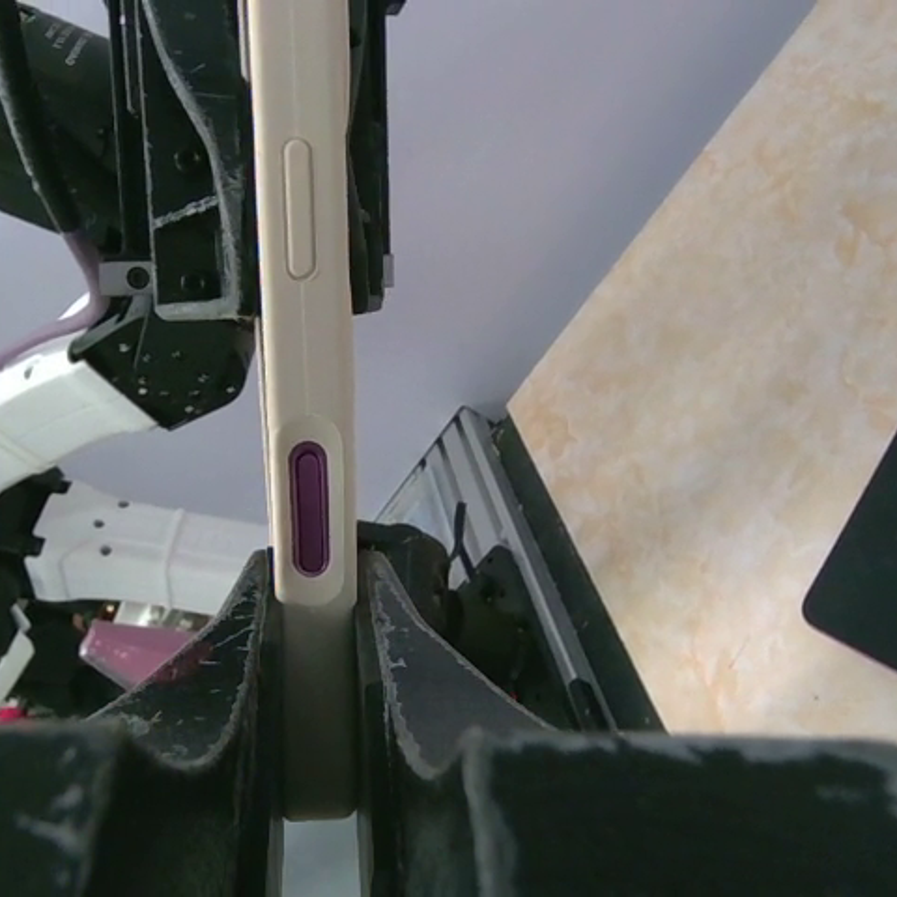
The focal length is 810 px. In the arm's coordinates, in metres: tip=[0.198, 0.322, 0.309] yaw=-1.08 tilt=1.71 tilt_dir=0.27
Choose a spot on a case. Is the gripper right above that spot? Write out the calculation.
Case: pixel (301, 281)
Spot straight below the gripper: right of the picture
Gap right in the picture ~ 0.048 m (as if seen from straight overhead; perspective puts the point's pixel left of the landing spot)
Gap up in the picture ~ -0.010 m
Picture right, in the arm's axes = (cos(yaw), sin(yaw)) = (cos(-1.08), sin(-1.08)) = (0.471, -0.882)
Picture up, in the arm's axes = (-sin(yaw), cos(yaw)) = (0.882, 0.471)
Move = gap right * picture right + gap up * picture up = 0.048 * (0.471, -0.882) + (-0.010) * (0.882, 0.471) = (0.014, -0.047) m
New position = tip + move = (0.198, 0.322) + (0.014, -0.047) = (0.212, 0.275) m
Length of the move = sqrt(0.014**2 + (-0.047)**2) = 0.049 m
Lined up (within 0.02 m)? 0.049 >= 0.02, so no
